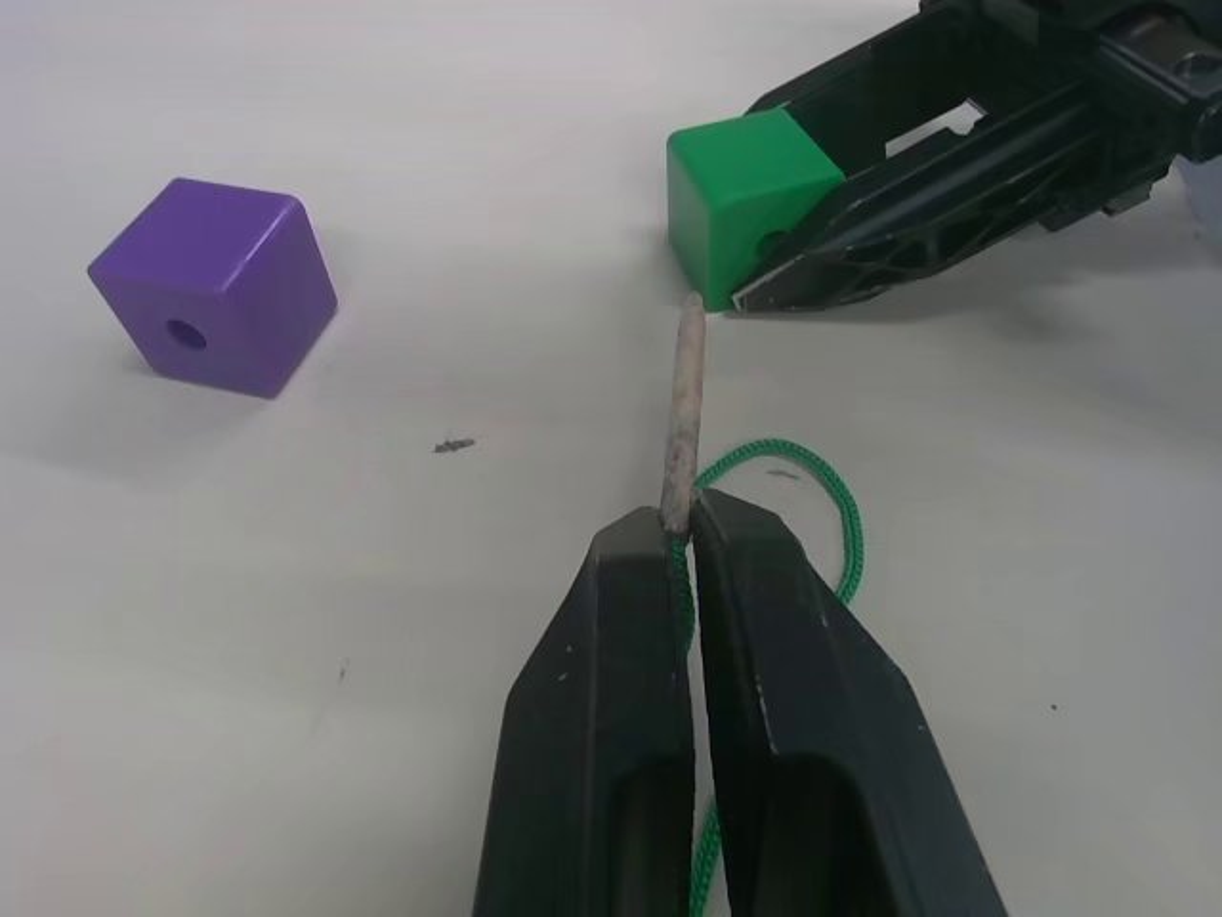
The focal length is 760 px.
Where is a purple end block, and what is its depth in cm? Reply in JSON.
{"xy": [214, 277], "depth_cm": 13.8}
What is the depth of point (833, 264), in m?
0.149
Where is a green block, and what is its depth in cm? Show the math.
Pixel: (745, 176)
Edges: (674, 252), (792, 118)
Apparent size = √((792 - 674)² + (252 - 118)²) = 179 px
Physical size ≈ 3.8 cm
Distance = focal length × physical size / apparent size = 760 × 3.8 / 179 = 16.1 cm
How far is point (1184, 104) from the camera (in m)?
0.126
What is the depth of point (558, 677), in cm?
6.6
